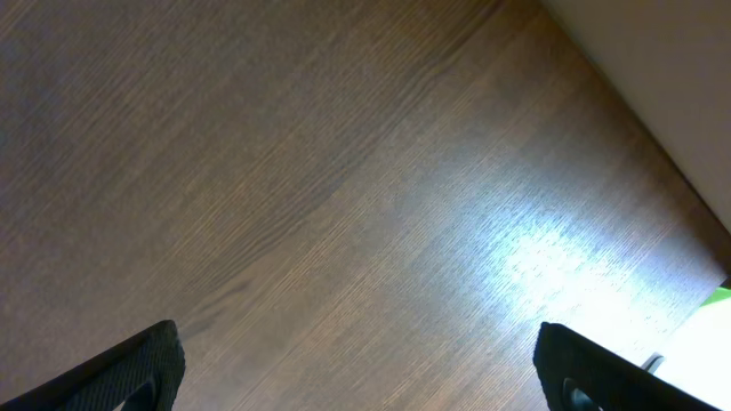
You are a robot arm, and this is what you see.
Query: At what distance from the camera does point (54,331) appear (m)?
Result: about 0.323 meters
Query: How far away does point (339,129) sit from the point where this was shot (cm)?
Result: about 33.1 centimeters
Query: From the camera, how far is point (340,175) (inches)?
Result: about 13.3 inches
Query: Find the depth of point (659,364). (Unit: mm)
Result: about 401 millimeters
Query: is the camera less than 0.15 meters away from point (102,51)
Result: no
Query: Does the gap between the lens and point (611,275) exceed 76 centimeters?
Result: no
